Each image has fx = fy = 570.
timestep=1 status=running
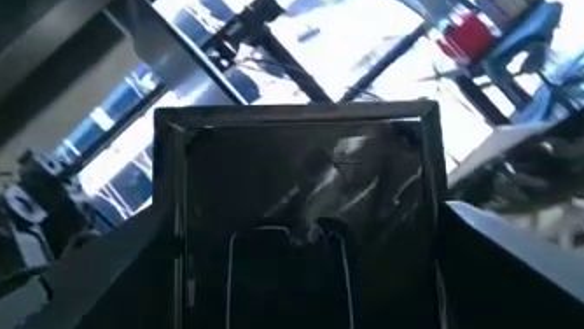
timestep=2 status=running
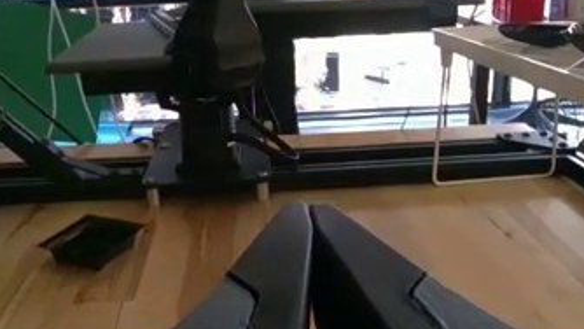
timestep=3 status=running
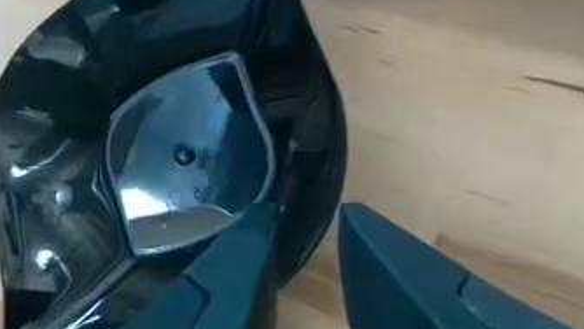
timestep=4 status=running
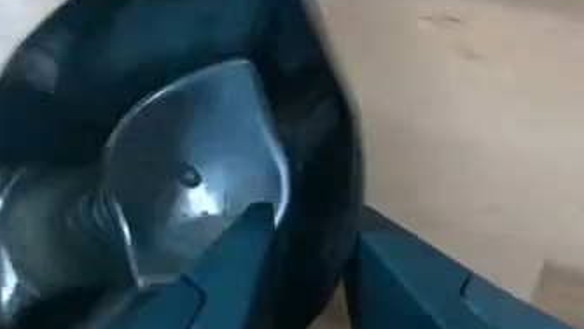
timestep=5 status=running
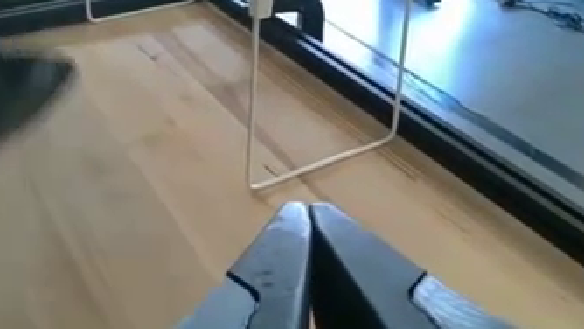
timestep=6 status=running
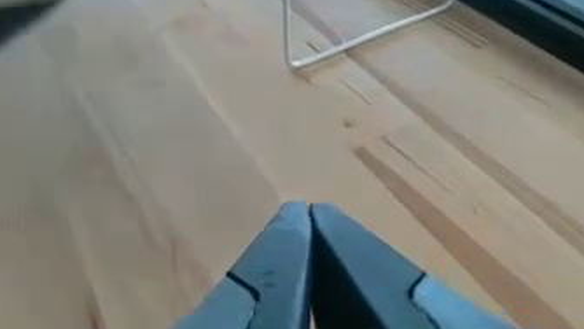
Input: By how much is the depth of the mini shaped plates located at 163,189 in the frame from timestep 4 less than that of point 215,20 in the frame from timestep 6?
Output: 26.1cm
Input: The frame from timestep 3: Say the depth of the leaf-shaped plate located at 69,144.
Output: 12.2cm
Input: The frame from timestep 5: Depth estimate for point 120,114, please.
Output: 43.6cm
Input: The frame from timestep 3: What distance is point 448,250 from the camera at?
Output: 12.8cm
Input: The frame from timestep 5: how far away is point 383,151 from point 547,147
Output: 177.3cm
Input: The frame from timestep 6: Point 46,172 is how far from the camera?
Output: 28.2cm
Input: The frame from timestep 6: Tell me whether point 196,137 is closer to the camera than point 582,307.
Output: no
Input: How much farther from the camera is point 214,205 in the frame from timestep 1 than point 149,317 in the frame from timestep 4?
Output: 4.3cm
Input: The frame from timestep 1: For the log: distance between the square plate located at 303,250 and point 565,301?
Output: 4.6cm
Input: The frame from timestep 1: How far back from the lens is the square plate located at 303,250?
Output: 10.5cm
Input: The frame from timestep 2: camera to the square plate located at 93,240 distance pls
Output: 46.3cm
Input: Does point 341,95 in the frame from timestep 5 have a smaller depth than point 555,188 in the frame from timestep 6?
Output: no
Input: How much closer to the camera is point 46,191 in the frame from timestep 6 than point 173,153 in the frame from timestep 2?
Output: 33.4cm
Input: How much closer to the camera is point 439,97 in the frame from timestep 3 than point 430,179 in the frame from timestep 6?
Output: 13.7cm
